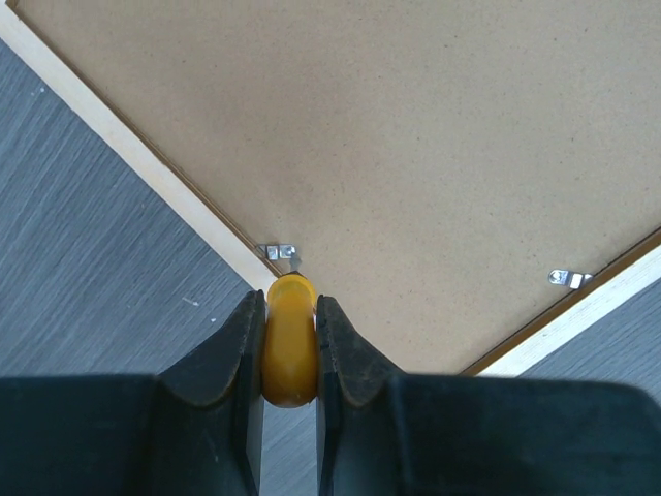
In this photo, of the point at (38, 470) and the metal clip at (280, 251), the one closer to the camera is the point at (38, 470).
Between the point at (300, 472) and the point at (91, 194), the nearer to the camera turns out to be the point at (91, 194).
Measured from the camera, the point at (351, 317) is 25.1 cm away.
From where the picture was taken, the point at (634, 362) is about 26.4 cm away.
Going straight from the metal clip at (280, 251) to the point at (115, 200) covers 10.2 cm.
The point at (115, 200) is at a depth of 24.9 cm.
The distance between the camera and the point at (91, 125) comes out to 22.1 cm.
